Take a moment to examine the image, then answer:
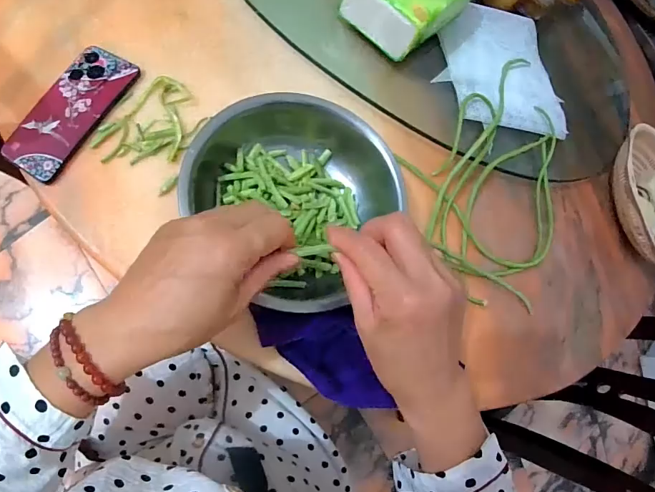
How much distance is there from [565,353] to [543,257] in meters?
0.133

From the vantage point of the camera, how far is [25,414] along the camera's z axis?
0.689 feet

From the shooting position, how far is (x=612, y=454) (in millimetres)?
1410

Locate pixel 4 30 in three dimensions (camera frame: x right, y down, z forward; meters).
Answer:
(-0.360, -0.288, 0.382)

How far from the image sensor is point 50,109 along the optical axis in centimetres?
38.7

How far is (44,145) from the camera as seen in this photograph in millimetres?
379

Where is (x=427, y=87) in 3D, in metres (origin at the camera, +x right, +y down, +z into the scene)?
(0.130, -0.195, 0.510)

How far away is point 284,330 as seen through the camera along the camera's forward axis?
1.291 ft

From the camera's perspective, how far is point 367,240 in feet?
0.950

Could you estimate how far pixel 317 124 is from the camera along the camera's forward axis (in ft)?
1.591

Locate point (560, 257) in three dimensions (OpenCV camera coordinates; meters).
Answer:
(0.318, 0.003, 0.536)

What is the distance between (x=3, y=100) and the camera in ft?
1.250

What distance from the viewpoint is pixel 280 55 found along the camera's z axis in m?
0.478

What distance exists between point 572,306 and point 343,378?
1.167ft
